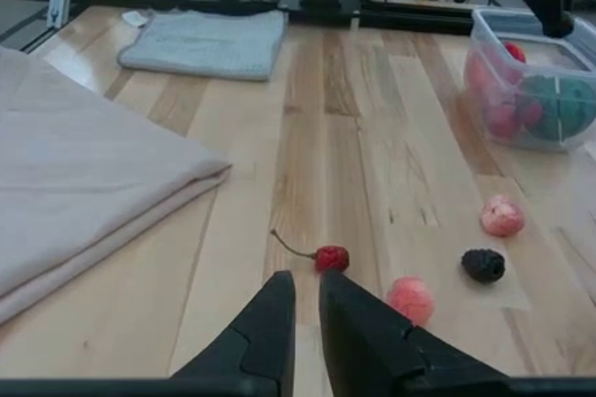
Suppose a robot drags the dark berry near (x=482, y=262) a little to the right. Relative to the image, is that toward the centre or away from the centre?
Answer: Away from the centre
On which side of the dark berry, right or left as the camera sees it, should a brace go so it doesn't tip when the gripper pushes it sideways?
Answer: Right
